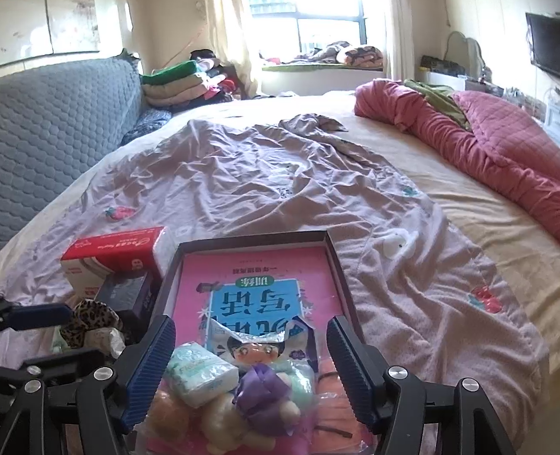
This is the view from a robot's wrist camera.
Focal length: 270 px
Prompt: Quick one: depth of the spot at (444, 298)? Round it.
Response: It's 0.28 meters away.

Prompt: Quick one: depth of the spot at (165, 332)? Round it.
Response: It's 0.10 meters away.

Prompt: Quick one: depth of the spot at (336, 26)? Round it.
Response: It's 2.82 meters away.

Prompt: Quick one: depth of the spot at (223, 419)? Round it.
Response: It's 0.17 meters away.

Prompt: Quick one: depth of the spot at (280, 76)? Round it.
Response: It's 2.64 meters away.

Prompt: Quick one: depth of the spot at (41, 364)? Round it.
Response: It's 0.08 meters away.

